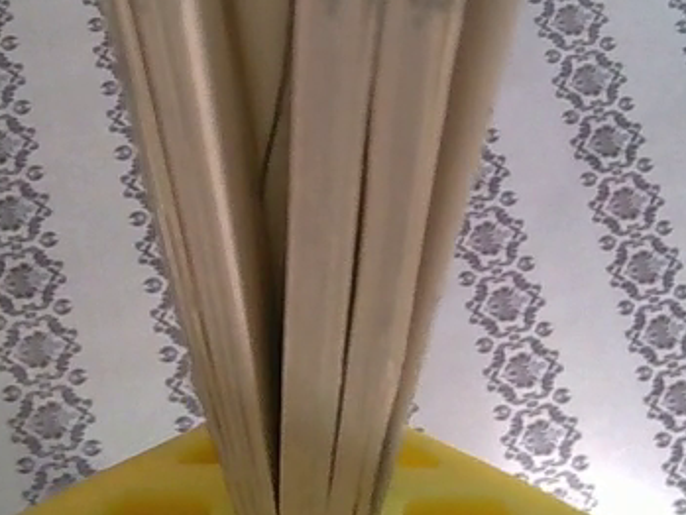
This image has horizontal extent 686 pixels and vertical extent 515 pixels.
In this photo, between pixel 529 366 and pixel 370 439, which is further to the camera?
pixel 529 366

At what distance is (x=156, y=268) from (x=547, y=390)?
1.182ft

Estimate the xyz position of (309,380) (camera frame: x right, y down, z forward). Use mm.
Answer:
(-3, 9, 62)

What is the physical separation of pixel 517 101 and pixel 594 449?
318mm

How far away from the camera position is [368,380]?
62mm

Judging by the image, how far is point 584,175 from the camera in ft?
2.36

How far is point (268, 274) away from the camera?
6.2 cm

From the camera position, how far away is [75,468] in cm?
65.1

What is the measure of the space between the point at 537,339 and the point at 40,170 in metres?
0.46

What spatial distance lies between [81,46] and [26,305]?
233 mm

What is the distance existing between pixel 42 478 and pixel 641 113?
24.51 inches

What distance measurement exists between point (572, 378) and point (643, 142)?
227 mm

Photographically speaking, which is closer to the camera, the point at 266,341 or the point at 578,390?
the point at 266,341

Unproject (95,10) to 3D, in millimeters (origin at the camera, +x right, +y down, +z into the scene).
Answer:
(-223, -222, 667)

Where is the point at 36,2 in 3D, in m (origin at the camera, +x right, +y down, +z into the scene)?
(-0.275, -0.228, 0.660)

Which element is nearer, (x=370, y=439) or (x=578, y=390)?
(x=370, y=439)

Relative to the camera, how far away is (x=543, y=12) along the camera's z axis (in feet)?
2.36

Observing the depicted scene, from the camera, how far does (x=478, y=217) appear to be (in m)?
0.70

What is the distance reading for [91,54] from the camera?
66.6 centimetres

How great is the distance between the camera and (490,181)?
70.8 cm

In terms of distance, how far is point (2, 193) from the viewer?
0.65 m
